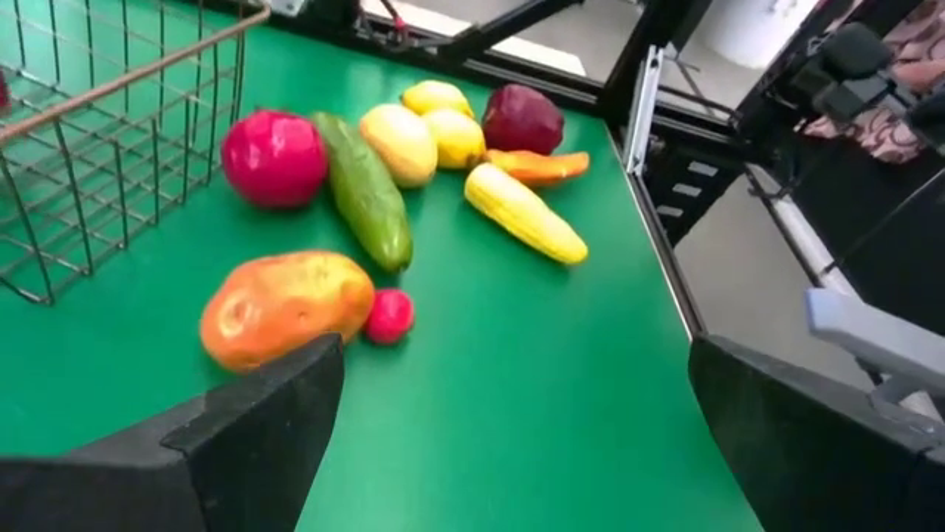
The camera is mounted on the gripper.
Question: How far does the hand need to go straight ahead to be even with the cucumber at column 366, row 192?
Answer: Around 9.9 inches.

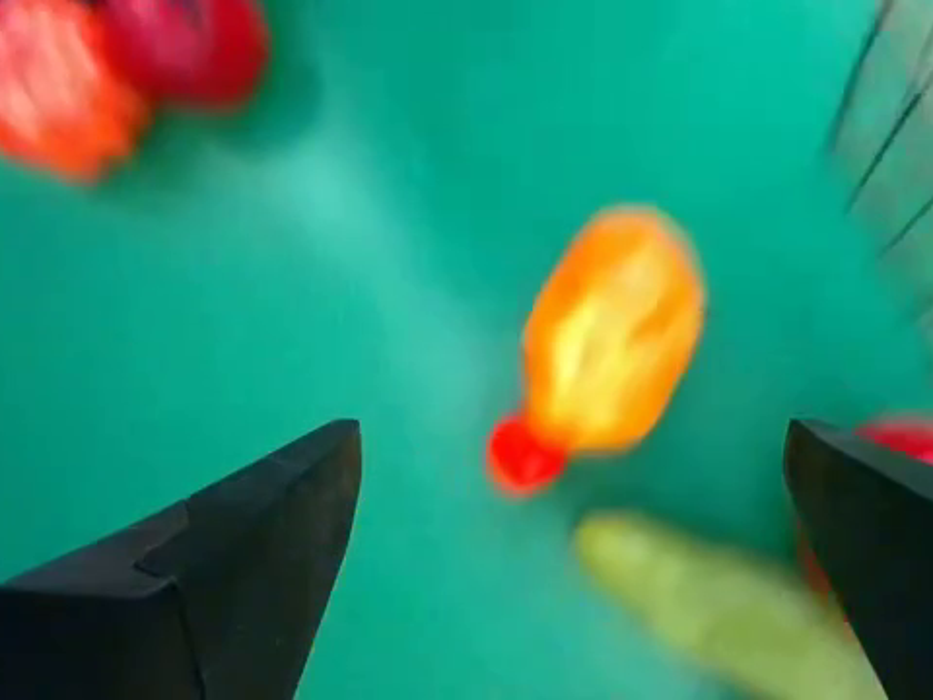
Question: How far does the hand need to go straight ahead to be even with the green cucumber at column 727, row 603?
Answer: Around 3.1 inches.

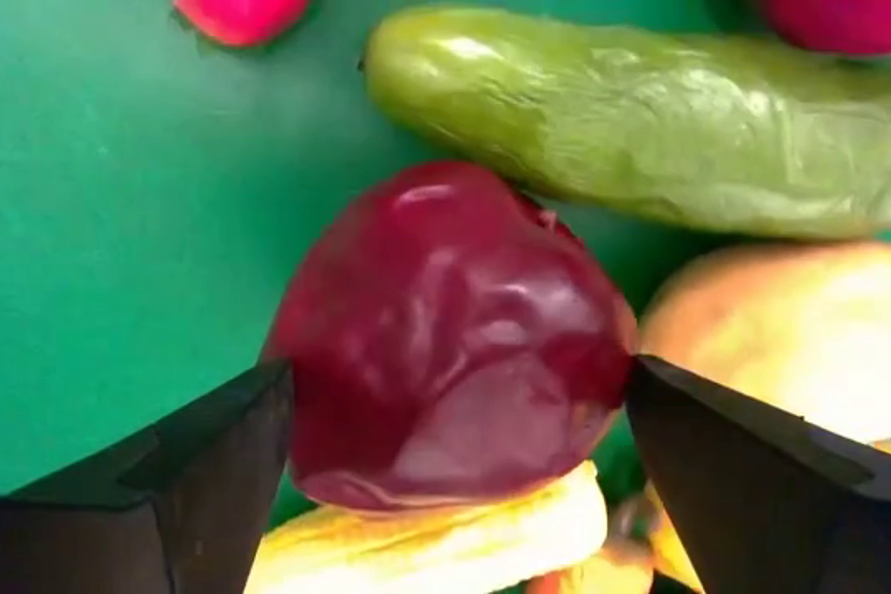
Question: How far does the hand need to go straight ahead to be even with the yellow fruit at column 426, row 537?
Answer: Around 0.9 inches.

